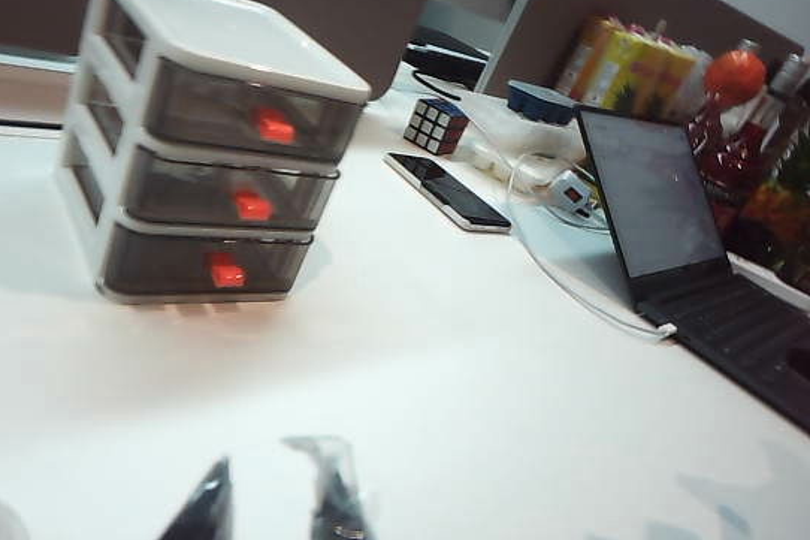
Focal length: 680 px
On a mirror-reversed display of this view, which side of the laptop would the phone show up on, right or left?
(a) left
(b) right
b
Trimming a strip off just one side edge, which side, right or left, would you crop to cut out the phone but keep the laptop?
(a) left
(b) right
a
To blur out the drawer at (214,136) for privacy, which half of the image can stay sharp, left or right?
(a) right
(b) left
a
